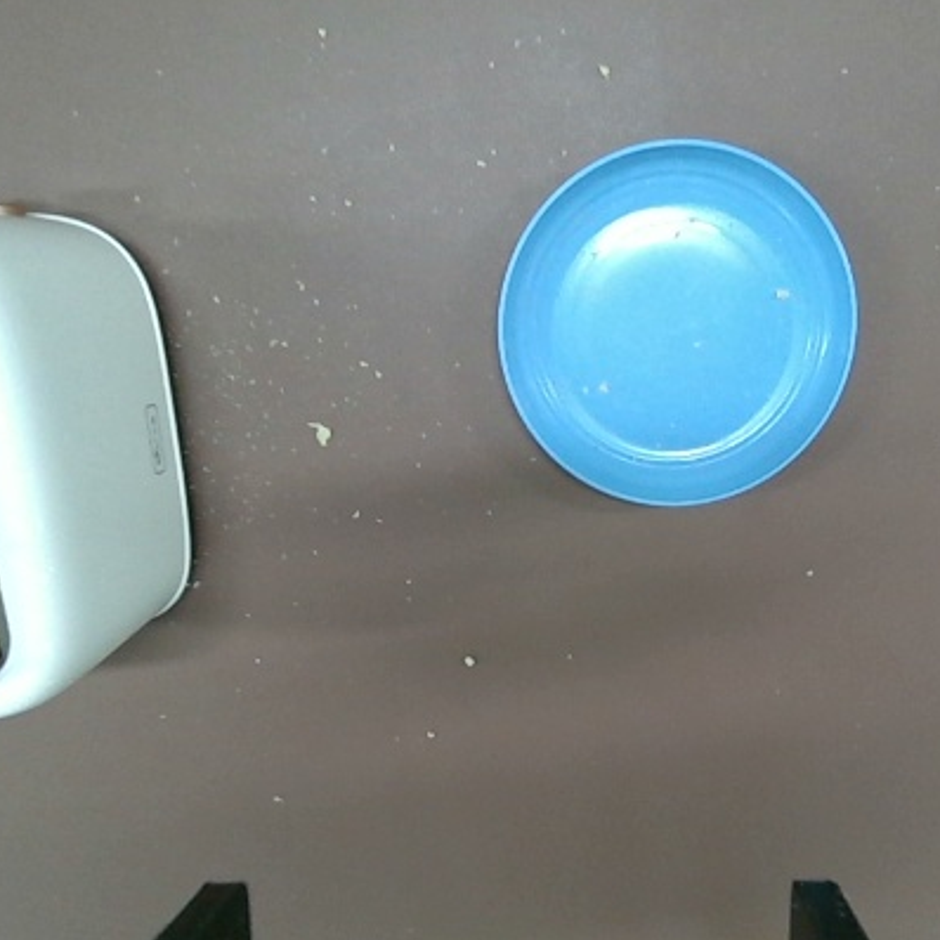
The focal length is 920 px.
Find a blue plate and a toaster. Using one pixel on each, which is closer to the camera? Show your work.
Blue plate: pixel (676, 298), depth ≈ 51.8 cm
Toaster: pixel (10, 315), depth ≈ 36.7 cm
Comparison: 36.7 < 51.8
Closer to the camera: toaster
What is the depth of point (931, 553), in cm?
57.6
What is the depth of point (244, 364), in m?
0.52
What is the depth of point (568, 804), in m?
0.62
